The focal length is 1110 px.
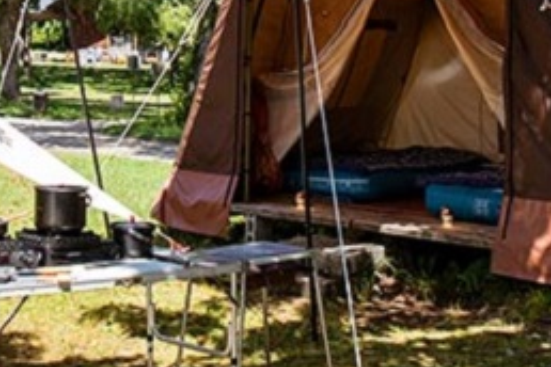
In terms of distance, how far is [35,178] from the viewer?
498 centimetres

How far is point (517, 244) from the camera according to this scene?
20.5ft

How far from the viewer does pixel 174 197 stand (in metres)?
7.77

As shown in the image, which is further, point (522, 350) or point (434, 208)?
point (434, 208)

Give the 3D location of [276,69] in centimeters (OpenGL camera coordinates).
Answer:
(1, 82, -795)

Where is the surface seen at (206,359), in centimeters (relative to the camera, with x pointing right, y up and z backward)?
(-33, -84, -536)

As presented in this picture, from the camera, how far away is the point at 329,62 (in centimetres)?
752

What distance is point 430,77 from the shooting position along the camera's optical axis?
29.1 feet

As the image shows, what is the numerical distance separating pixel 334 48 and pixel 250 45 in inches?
22.4

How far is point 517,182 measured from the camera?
6.35m

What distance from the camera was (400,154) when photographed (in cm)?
842

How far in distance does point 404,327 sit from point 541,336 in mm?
705

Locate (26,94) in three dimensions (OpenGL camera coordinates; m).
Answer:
(-5.17, 1.84, -22.76)

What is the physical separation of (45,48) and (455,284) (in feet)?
144

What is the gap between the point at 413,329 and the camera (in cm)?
613

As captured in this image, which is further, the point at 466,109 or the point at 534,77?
the point at 466,109

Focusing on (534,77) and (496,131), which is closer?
(534,77)

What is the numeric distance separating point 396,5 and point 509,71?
2396mm

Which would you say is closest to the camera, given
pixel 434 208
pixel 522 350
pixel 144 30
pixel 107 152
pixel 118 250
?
pixel 118 250

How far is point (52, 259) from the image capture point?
3.66 meters

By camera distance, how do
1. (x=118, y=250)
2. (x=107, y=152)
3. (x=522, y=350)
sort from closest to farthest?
(x=118, y=250) → (x=522, y=350) → (x=107, y=152)

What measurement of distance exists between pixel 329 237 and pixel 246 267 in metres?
3.51

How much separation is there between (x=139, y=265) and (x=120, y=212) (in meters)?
1.11
